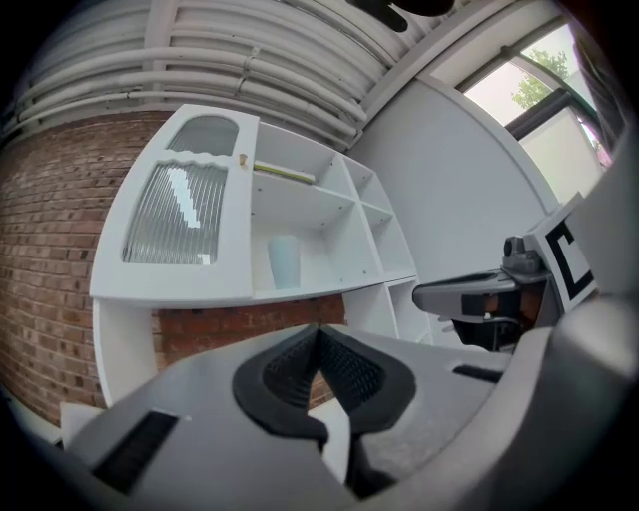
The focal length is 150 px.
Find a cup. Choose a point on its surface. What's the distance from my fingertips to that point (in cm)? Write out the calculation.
Where the fingertips would meet: at (330, 322), depth ≈ 11.0 cm
Cup: at (284, 262), depth ≈ 32.5 cm
Ahead = object depth − fingertip depth = 32.5 − 11.0 = 21.5 cm
Right of the fingertips ≈ -8.7 cm
Down from the fingertips ≈ -3.3 cm
Distance = √(ahead² + right² + down²) = √(21.5² + (-8.7)² + (-3.3)²) = 23.4 cm
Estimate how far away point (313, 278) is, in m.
0.613
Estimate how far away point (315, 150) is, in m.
0.623
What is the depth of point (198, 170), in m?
0.260
